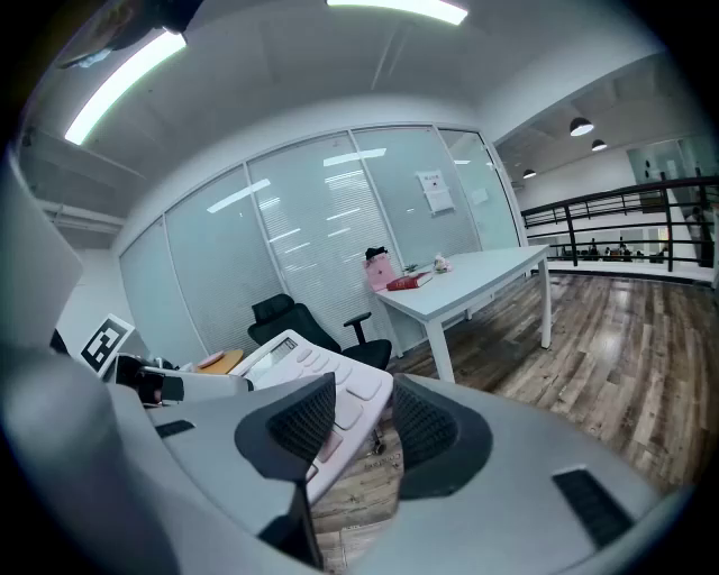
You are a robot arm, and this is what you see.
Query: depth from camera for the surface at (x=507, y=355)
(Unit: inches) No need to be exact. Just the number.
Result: 42
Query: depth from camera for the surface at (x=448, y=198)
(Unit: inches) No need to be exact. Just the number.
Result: 66
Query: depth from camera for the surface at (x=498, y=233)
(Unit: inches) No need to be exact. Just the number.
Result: 75
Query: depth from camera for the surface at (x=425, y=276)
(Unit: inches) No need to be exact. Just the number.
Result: 42
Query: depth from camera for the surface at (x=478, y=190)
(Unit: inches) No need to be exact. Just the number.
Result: 71
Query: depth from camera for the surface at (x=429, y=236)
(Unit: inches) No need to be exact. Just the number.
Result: 67
